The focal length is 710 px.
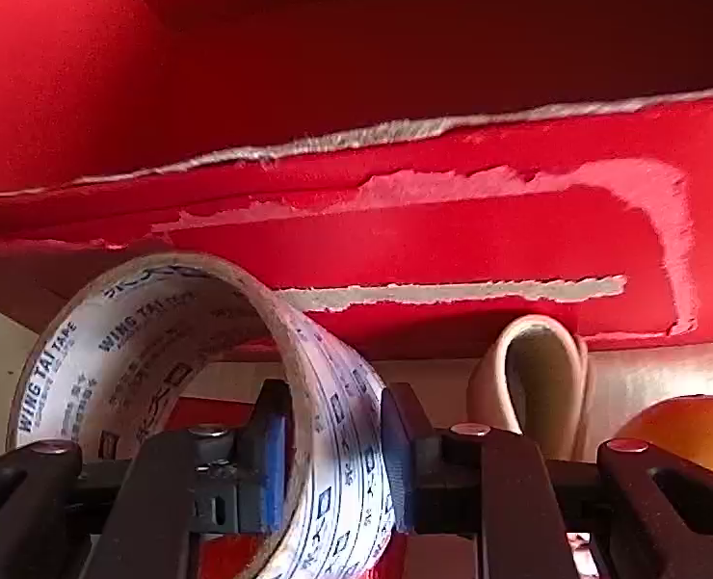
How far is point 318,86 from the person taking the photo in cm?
28.8

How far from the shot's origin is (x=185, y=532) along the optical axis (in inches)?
2.74

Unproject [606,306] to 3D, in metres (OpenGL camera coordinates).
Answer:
(0.066, -0.005, -0.184)

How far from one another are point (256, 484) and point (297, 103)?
222mm

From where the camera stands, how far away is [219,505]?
9.1 centimetres

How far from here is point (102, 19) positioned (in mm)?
296

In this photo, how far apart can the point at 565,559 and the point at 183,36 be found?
12.44 inches

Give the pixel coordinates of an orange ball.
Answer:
(710,445)

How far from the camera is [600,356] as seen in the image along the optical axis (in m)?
0.213

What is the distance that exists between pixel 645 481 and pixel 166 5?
300 mm

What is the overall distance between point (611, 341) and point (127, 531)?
0.556 feet

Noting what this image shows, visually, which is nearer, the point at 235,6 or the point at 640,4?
the point at 640,4

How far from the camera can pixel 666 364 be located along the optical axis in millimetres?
204

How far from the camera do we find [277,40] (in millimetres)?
305

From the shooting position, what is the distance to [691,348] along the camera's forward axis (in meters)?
0.203

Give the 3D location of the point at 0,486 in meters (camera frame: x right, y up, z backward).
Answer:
(-0.044, -0.025, -0.079)
